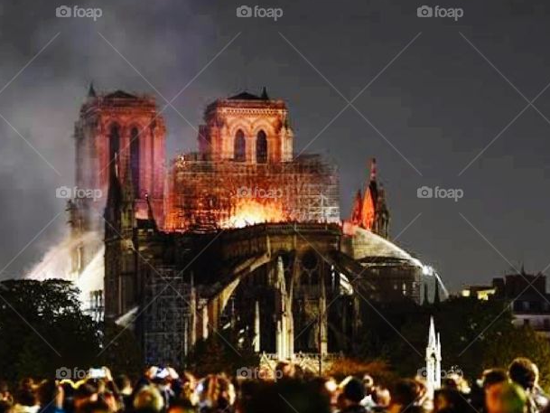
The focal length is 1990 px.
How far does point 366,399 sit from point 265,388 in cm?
1651

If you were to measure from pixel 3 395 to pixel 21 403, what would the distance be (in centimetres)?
229

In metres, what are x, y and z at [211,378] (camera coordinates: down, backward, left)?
(2.32, -26.86, 0.86)

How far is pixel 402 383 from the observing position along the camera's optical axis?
886 inches

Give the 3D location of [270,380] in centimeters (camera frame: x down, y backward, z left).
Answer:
(118, -1353, 3)

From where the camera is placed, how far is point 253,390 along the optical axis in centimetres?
1194

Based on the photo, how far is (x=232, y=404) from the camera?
79.5ft

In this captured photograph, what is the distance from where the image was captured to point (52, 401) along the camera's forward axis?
73.8 ft

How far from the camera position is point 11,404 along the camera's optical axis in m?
21.3

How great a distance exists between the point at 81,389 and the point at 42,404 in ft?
6.15

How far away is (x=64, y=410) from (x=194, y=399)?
3.48 metres

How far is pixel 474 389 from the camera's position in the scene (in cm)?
2377

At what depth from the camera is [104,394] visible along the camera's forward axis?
82.6 ft

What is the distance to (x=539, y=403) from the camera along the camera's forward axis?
86.1 feet

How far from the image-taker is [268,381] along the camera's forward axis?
12.2m

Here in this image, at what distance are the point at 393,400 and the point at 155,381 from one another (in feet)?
27.5

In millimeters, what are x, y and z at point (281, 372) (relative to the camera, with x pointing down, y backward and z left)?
(2633, -31452, -100)

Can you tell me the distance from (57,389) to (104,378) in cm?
614
